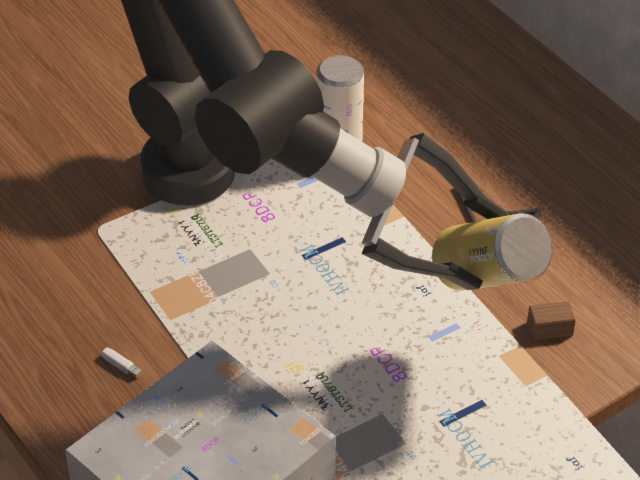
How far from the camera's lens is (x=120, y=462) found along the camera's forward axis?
1.65 m

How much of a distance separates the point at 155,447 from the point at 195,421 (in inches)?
1.89

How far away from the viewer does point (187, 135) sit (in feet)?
6.25

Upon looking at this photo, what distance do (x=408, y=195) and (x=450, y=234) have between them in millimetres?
265

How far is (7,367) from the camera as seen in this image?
182.2cm

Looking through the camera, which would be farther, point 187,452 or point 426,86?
point 426,86

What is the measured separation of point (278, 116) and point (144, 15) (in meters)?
0.33

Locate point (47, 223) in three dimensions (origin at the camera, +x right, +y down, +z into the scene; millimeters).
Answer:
(-306, -19, 1967)

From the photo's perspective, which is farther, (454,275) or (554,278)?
(554,278)

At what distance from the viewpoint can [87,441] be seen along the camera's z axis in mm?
1670

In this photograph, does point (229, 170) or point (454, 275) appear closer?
point (454, 275)

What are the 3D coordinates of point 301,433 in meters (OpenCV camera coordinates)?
(-0.018, 0.185, 1.677)

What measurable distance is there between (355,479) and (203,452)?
161mm

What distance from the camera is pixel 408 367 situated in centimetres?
182.1

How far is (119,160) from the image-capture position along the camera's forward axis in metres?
2.04

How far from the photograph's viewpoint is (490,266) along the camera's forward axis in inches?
65.77

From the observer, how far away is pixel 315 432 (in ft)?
5.50
